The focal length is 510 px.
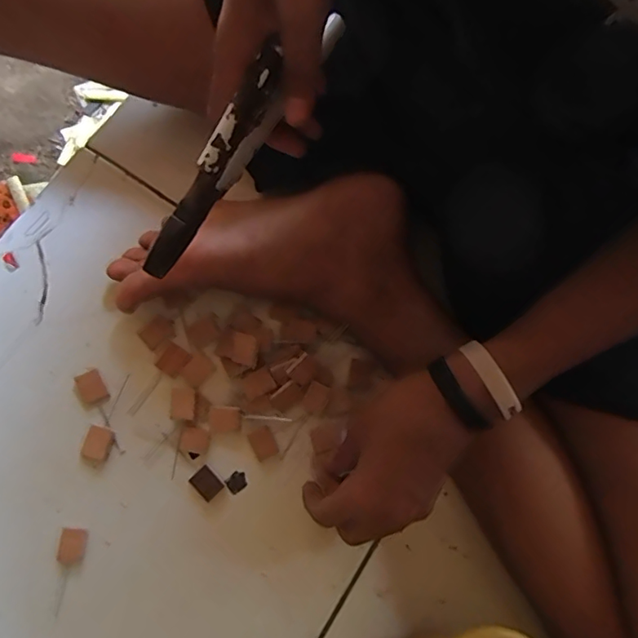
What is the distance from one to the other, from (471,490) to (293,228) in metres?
0.24

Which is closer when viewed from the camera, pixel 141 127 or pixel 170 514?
pixel 170 514

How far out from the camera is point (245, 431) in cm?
41.3

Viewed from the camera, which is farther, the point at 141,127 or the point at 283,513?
the point at 141,127

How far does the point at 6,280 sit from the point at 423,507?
37.2 centimetres

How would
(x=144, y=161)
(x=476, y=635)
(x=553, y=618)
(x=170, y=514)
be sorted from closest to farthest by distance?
(x=476, y=635) → (x=553, y=618) → (x=170, y=514) → (x=144, y=161)

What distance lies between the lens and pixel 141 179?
0.45 meters

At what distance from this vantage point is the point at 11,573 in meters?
0.38

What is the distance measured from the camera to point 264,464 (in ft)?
1.35

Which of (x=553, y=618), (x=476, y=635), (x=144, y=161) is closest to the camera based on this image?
(x=476, y=635)

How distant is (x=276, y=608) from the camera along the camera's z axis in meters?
0.39

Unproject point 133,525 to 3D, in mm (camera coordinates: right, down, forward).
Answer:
(-142, 159, 392)

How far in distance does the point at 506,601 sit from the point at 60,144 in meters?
0.61

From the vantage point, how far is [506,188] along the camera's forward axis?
364 mm

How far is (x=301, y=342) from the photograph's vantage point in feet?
1.40

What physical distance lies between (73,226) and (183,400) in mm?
181

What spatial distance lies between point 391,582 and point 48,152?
1.782 feet

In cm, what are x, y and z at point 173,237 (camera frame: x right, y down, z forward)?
(-8.9, -5.0, 31.1)

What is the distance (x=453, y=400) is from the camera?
32.3 cm

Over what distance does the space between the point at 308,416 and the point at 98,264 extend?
218mm

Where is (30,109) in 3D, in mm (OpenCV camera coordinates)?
(-311, -225, 551)

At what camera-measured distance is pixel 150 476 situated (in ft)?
1.31

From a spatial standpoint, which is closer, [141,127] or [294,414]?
[294,414]
